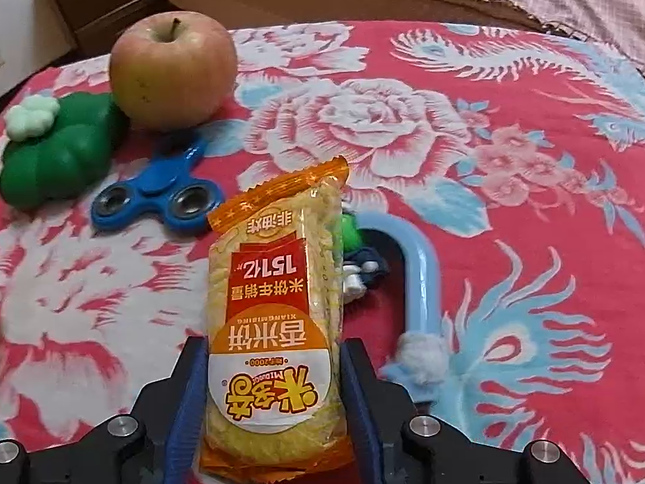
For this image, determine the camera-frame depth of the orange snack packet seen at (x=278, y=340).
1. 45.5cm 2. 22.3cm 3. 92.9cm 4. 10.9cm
4
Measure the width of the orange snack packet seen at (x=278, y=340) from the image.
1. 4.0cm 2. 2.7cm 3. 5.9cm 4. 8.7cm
1
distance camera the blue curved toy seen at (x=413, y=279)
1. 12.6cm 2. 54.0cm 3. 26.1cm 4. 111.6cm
1
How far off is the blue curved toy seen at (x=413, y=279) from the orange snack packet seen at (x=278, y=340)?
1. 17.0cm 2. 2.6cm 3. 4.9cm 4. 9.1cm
3
